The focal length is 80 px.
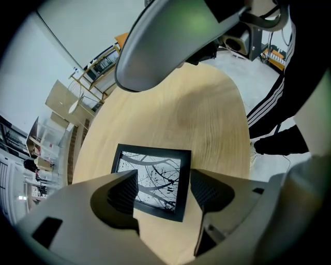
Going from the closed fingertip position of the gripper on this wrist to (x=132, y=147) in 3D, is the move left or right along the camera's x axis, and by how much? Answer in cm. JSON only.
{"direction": "left", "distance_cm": 7.7}

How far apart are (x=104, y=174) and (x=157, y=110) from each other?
0.213 meters

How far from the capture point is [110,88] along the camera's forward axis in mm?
1155

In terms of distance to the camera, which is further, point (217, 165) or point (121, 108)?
point (121, 108)

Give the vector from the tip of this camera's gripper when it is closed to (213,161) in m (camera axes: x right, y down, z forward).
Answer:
(0.071, -0.006, 0.002)

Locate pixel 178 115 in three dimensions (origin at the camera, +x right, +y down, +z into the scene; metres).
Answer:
(0.030, -0.034, 0.165)

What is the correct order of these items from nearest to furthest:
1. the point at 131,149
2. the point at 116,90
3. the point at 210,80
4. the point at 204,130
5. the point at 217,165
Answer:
the point at 217,165 < the point at 204,130 < the point at 131,149 < the point at 210,80 < the point at 116,90

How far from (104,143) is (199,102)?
275 millimetres

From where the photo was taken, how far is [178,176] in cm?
12.3

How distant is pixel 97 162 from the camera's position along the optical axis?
17.6cm

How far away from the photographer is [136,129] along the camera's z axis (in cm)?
18.2

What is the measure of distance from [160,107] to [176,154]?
0.118m

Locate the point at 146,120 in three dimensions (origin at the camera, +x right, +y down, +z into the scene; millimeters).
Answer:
(-42, -28, 184)

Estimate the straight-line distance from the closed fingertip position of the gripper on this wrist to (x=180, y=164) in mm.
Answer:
30

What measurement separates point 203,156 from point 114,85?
5.460 feet

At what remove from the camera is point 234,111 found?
0.132 m

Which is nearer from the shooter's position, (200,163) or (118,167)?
(200,163)

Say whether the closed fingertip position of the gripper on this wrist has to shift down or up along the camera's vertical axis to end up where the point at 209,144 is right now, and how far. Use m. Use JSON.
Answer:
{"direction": "up", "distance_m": 0.031}

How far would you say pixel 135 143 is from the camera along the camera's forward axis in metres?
0.166

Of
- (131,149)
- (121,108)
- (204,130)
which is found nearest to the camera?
(204,130)

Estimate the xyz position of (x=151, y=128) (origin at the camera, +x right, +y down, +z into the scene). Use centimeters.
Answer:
(-2.8, -0.7, 17.1)

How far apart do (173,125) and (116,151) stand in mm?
142

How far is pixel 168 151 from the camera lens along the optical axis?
0.141 metres

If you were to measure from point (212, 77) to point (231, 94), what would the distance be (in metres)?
0.088

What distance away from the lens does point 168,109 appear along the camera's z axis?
0.180 meters

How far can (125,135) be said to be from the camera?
185 mm
